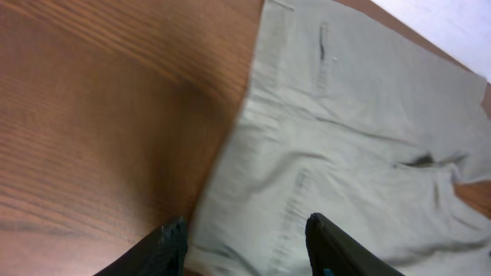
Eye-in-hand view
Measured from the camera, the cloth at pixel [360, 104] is 0.409 m away.
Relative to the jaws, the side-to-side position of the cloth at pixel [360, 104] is 0.187 m right.
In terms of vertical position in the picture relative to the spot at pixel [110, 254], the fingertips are further up.
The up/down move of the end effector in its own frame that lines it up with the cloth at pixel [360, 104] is 0.058 m down.
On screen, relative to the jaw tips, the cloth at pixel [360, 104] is higher.
